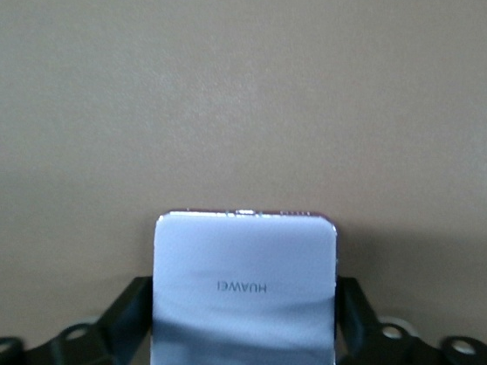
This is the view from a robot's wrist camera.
Operator: Figure out the distance from the fingertips to the pale lilac-white phone. Report lengths in cm.
Robot: 3.9 cm in a straight line.
